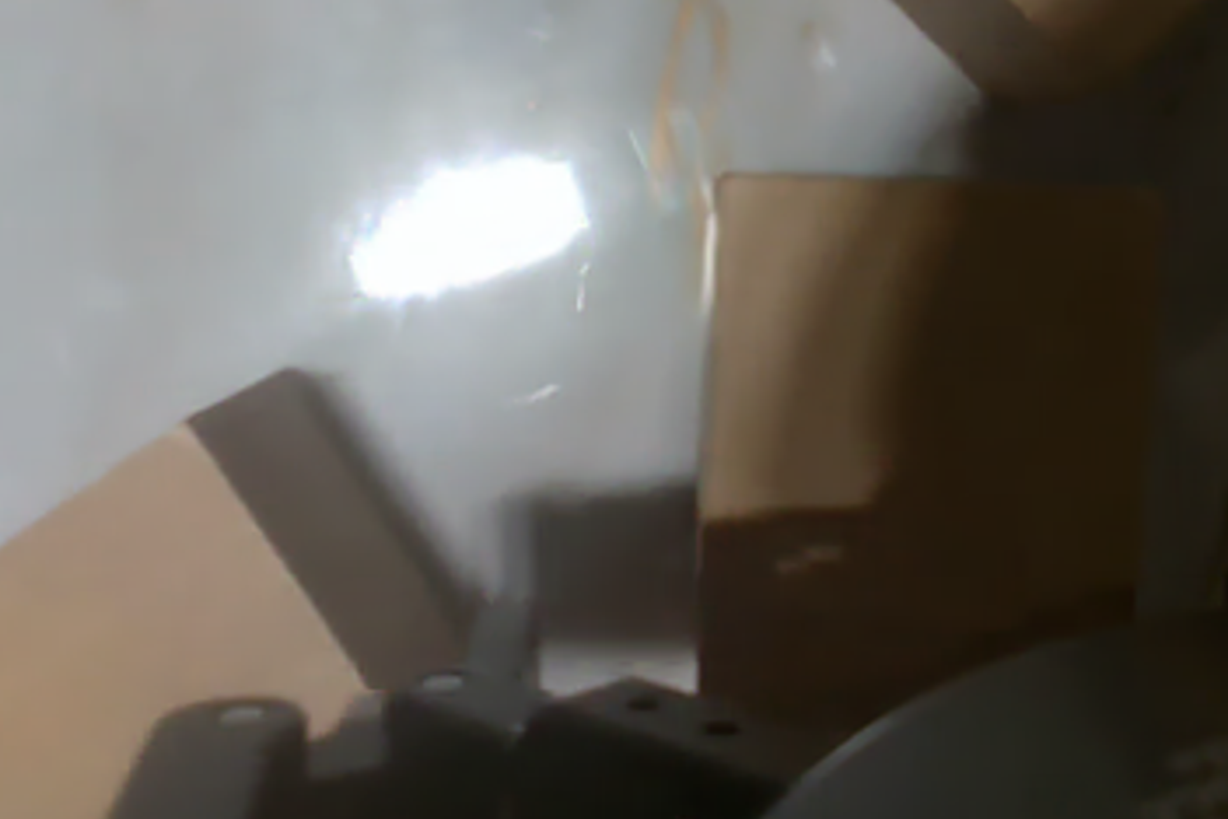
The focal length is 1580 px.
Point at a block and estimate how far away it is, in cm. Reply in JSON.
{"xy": [939, 309], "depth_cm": 21.1}
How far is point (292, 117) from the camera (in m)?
0.28
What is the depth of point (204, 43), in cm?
27.5
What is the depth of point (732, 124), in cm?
27.1
